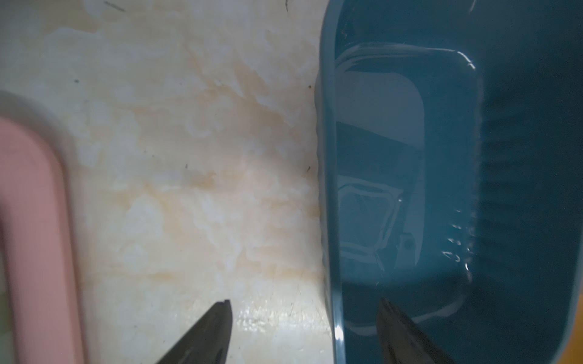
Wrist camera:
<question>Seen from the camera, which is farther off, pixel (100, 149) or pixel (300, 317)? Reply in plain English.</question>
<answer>Pixel (300, 317) is farther.</answer>
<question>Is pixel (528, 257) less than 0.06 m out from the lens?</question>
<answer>no</answer>
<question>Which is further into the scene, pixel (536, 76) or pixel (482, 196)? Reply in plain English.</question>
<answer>My answer is pixel (482, 196).</answer>
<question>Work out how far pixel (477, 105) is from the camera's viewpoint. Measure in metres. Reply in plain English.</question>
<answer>Roughly 0.164 m from the viewpoint.</answer>
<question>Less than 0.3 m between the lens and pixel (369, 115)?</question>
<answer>yes</answer>
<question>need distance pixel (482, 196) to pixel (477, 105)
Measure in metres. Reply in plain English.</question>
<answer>About 0.070 m.</answer>
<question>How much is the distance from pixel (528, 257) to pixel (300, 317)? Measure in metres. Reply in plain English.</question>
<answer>Straight line: 0.172 m.</answer>
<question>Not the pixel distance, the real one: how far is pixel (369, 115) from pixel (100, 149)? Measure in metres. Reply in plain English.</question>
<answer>Estimated: 0.182 m.</answer>
